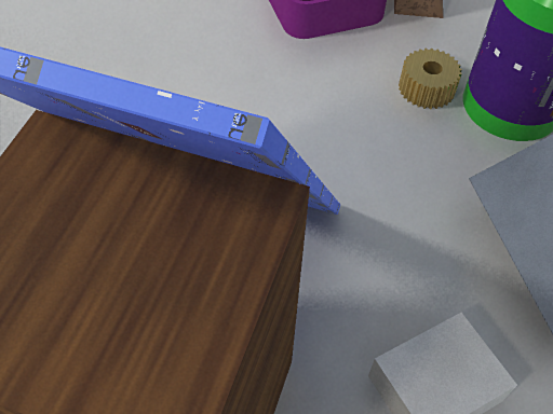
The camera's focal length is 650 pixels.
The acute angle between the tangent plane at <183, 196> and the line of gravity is 90°.
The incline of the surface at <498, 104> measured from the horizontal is 90°.
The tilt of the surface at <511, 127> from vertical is 1°.
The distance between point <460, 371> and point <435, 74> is 0.203 m.
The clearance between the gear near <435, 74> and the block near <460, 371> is 0.160 m.
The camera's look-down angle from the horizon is 55°.
